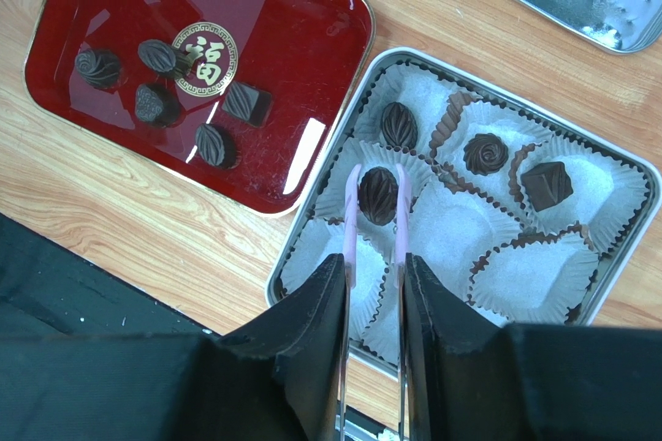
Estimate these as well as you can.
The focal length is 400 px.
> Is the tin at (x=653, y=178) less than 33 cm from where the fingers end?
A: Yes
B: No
A: Yes
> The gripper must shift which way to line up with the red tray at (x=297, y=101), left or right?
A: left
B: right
A: left
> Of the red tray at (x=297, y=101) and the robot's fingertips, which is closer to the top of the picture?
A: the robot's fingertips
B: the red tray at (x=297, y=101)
B: the red tray at (x=297, y=101)
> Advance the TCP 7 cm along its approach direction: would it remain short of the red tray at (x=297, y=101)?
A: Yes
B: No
A: Yes
